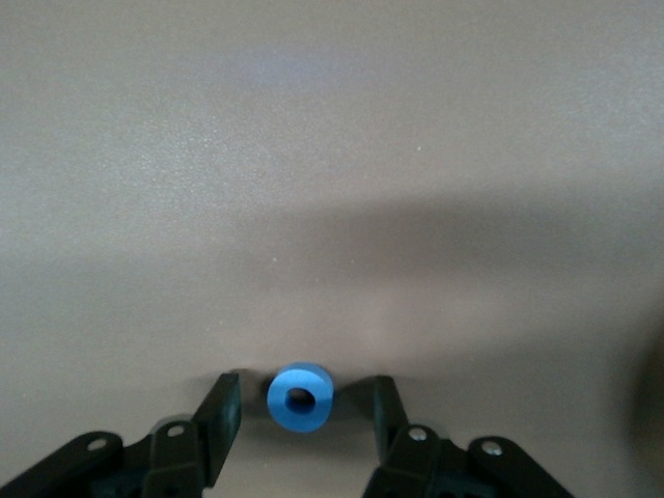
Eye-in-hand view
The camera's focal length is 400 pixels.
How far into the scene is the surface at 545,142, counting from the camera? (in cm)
13.6
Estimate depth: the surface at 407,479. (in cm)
8.9
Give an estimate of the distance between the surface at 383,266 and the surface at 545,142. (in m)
0.070
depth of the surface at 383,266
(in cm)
14.6
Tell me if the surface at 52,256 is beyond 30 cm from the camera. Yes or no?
No
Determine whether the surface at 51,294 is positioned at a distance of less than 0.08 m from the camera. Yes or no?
No
